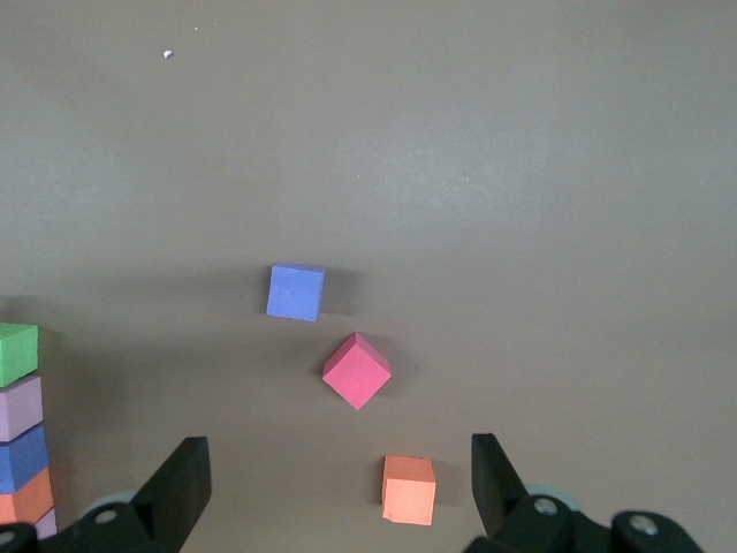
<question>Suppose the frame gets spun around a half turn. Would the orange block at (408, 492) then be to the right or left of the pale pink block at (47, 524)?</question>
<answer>Left.</answer>
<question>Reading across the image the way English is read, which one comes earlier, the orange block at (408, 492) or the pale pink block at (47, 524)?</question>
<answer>The pale pink block.</answer>
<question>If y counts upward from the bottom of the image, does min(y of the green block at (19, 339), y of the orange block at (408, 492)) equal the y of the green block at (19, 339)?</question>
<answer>No.</answer>
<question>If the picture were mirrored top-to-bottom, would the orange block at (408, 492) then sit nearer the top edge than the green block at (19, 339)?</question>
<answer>Yes.</answer>
